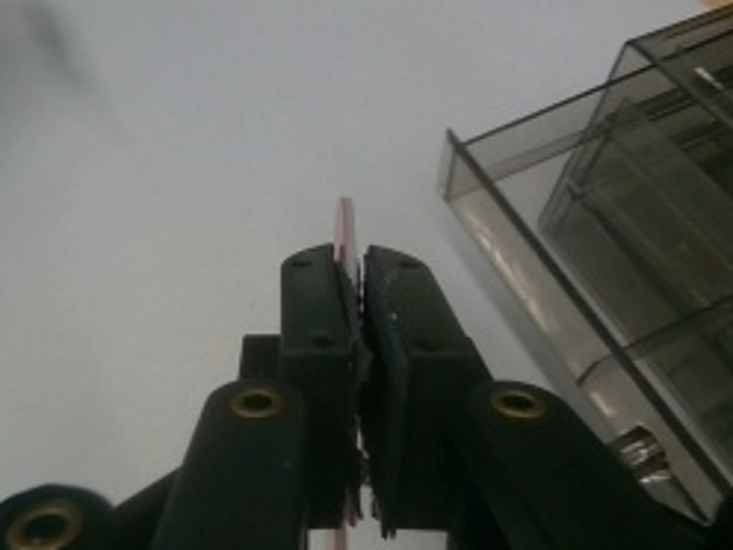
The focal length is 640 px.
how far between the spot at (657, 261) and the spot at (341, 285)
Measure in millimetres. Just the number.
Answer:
176
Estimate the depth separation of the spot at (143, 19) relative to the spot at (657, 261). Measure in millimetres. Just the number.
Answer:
126
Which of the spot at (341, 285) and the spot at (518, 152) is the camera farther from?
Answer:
spot at (518, 152)
